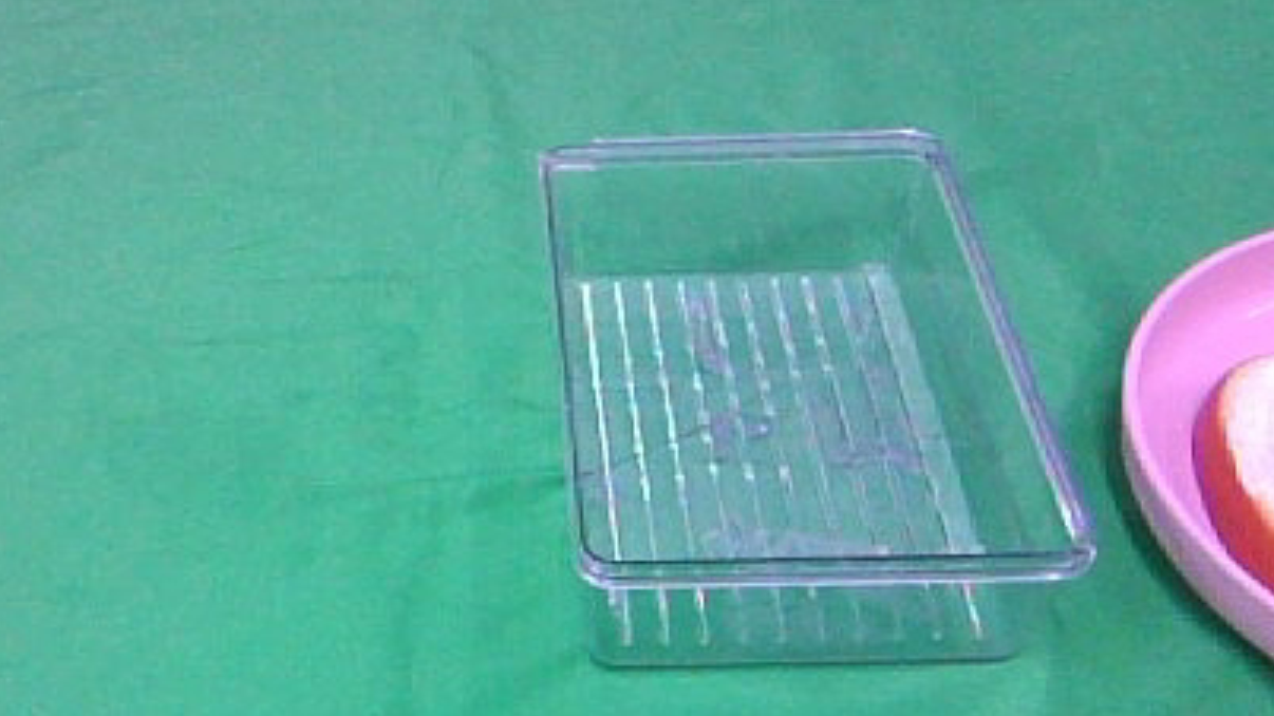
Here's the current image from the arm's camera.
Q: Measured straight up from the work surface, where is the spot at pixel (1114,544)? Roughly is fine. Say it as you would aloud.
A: Zero centimetres
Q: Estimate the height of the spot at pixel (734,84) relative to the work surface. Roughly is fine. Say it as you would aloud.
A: Zero centimetres
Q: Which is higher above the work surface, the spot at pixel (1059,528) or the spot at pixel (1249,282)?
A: The spot at pixel (1059,528)
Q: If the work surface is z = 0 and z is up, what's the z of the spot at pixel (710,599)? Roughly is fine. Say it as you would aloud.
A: Two centimetres
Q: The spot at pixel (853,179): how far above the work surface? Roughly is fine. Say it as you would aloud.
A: Three centimetres
